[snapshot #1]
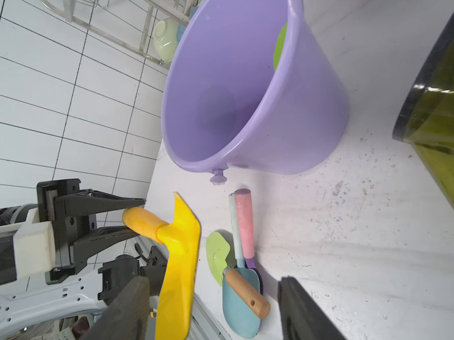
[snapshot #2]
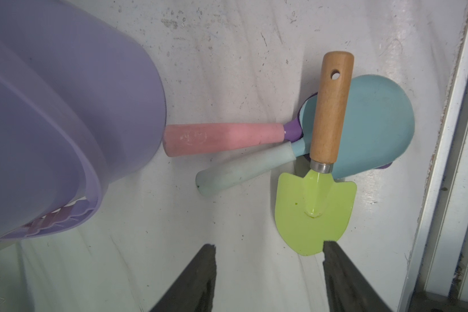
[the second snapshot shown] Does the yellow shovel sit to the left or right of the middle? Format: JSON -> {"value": "right"}
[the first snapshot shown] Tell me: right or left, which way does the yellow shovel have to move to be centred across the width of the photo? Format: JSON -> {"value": "right"}
